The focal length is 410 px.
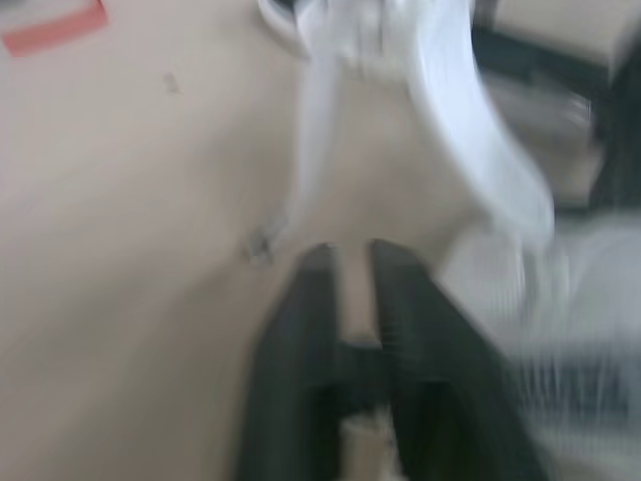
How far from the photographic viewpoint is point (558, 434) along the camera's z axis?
6.6 centimetres

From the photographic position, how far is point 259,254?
0.16 m

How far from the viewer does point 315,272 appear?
0.08 meters

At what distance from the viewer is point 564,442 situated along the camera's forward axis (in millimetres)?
66

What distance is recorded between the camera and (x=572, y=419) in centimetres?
6.6

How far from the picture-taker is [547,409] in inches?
2.64
